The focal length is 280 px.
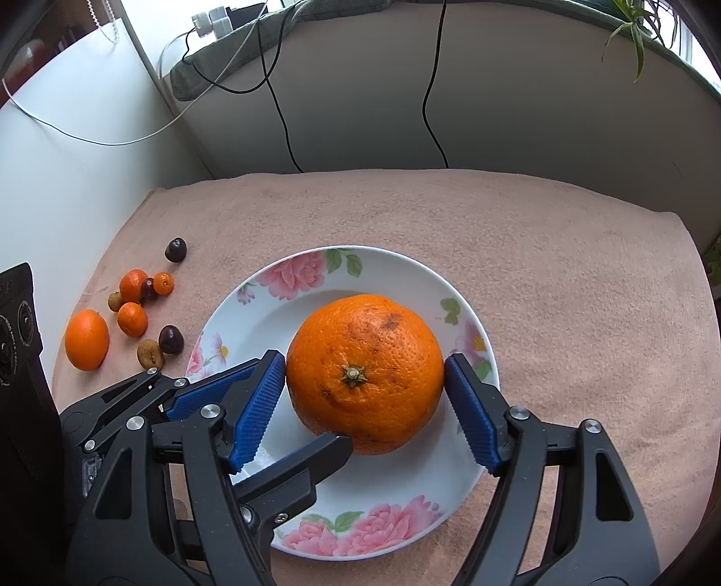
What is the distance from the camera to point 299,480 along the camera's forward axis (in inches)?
2.78

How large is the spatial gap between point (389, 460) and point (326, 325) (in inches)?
3.14

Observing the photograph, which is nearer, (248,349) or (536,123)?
(248,349)

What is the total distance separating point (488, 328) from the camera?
15.7cm

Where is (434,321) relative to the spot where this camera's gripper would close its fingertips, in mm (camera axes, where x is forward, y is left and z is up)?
(16, -37, 17)

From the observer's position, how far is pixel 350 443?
9.0 cm

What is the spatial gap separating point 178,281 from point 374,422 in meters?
0.256

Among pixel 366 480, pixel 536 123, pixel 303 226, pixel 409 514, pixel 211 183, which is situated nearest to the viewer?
pixel 409 514

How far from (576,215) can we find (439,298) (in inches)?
6.42

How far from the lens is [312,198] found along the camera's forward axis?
259 mm

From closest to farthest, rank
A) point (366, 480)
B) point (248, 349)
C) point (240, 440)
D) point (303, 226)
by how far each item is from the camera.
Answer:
1. point (240, 440)
2. point (366, 480)
3. point (248, 349)
4. point (303, 226)

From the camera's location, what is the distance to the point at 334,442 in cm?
8.3

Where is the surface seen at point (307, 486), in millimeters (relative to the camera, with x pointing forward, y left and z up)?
(69, 17, -63)

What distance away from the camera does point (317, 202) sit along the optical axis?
254 mm

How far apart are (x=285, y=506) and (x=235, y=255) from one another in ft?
0.744

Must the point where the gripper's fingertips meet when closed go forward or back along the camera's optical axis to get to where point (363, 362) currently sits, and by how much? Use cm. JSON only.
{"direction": "back", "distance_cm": 2.9}

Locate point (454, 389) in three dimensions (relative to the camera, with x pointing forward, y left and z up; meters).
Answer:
(0.100, -0.036, -0.041)

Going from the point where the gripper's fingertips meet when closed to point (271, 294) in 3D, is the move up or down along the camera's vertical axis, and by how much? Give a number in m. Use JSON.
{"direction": "up", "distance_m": 0.030}

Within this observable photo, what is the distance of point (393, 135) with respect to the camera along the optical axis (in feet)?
1.152

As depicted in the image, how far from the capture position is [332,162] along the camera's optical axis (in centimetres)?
42.1

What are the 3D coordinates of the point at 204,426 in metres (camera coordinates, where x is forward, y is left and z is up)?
(0.064, 0.046, -0.041)

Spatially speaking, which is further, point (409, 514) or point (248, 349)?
point (248, 349)

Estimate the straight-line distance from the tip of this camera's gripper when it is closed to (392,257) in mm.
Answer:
65

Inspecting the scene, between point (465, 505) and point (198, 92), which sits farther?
point (198, 92)

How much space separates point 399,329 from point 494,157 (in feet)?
1.119

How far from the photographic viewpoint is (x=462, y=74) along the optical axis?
247 millimetres

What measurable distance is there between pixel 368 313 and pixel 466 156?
0.334m
